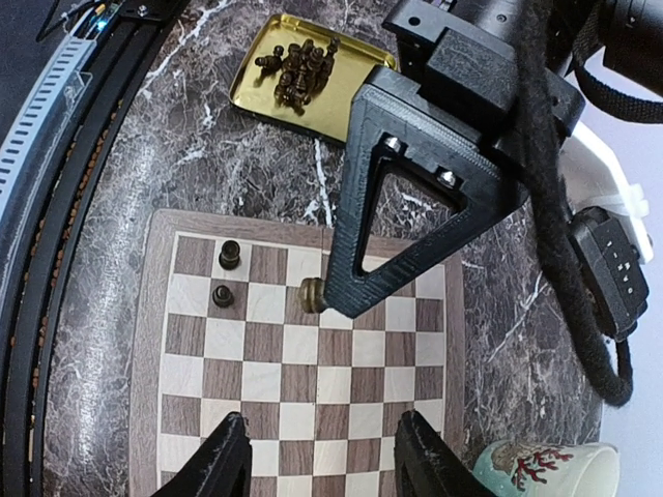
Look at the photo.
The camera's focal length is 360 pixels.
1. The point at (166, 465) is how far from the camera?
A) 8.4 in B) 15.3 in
A
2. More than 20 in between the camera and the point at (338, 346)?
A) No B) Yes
A
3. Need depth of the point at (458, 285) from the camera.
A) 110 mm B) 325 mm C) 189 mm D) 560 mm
B
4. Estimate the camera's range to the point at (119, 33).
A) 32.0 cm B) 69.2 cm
A
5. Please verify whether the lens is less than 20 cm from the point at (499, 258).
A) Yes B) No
B
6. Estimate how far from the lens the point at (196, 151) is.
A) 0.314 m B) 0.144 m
A
